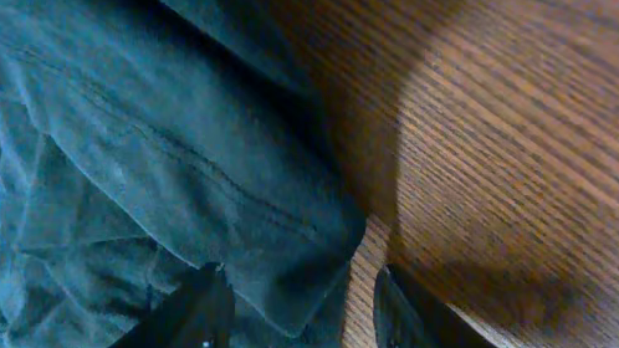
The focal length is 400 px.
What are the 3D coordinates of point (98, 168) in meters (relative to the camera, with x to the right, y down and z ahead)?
(-0.060, -0.002, 0.113)

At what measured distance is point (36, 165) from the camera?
12.7 centimetres

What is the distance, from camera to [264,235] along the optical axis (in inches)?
3.93

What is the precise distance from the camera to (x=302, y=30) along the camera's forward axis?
0.107 metres

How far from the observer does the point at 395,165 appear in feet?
0.325

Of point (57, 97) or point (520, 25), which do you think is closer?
point (520, 25)

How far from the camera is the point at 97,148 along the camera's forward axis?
114mm

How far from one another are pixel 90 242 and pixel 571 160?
0.418 ft

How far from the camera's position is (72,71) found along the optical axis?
114 millimetres

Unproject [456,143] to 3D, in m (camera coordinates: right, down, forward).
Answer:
(0.033, -0.007, 0.092)

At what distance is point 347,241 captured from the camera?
0.099 m

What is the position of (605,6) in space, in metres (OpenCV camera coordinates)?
(0.056, -0.032, 0.078)

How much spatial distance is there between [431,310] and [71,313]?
10.9 cm

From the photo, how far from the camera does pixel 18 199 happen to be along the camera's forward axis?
0.136 meters

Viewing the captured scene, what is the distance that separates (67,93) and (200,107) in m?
0.047

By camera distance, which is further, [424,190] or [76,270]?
[76,270]

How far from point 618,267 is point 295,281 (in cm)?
6.9

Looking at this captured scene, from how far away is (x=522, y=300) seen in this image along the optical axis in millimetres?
89

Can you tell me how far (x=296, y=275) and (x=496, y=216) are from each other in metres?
0.049

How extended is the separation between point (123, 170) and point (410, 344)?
0.281ft

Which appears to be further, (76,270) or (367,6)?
(76,270)
